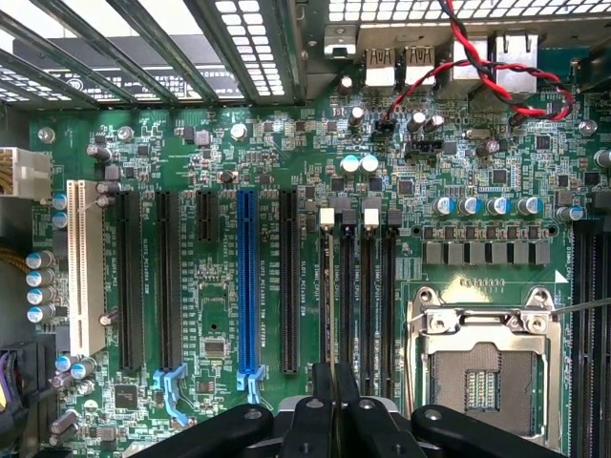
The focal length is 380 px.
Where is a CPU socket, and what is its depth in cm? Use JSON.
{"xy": [482, 377], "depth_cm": 18.6}
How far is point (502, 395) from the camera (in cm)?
18.5
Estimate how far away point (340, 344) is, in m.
0.188
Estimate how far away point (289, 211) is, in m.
0.185
